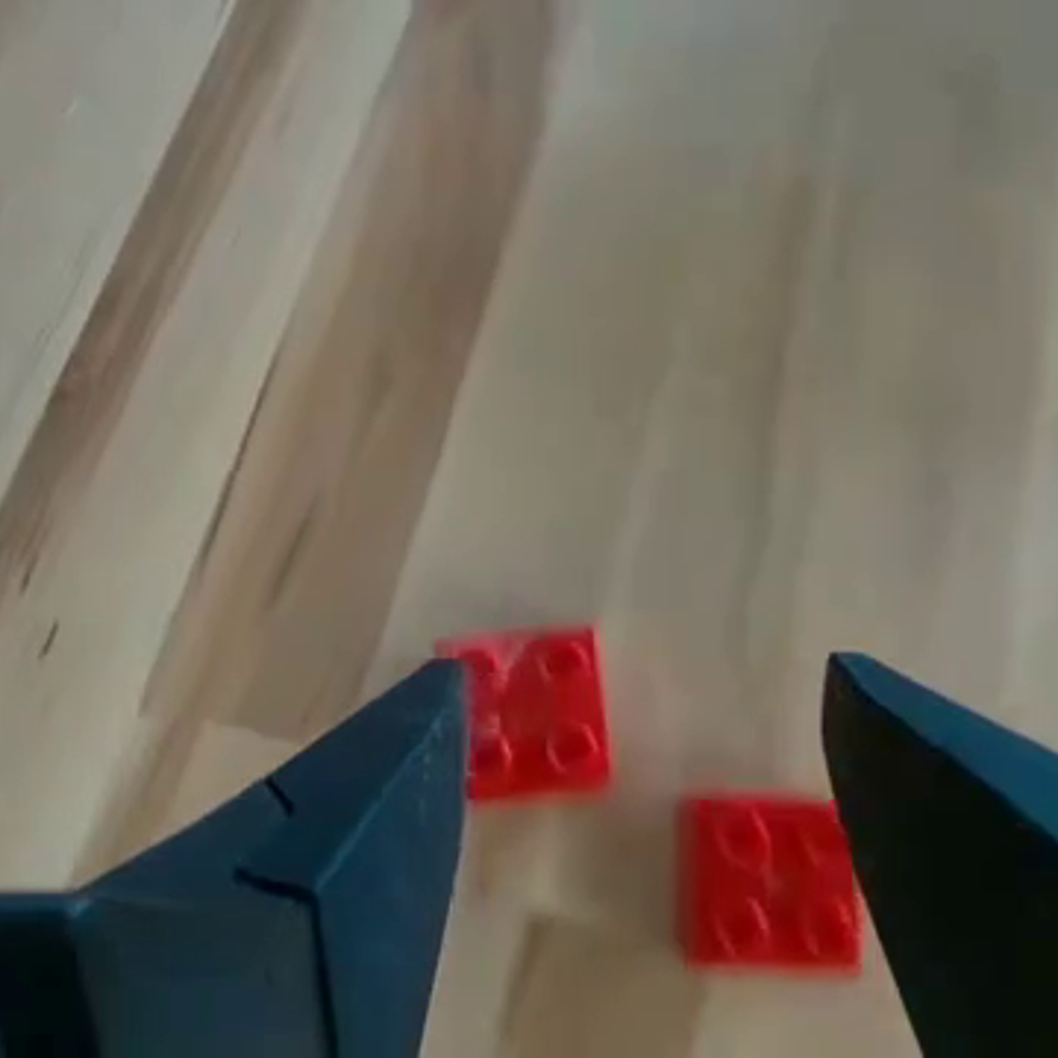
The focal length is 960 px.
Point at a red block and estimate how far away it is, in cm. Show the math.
Pixel: (771, 894)
Endpoints: (769, 797), (769, 965)
Size in pixels = 965 - 797 = 168 px
True size ≈ 3.1 cm
Depth = focal length × true size / size in pixels = 960 × 3.1 / 168 = 17.7 cm
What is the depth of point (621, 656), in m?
0.20
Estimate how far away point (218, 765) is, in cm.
19.2
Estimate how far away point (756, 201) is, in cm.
24.0
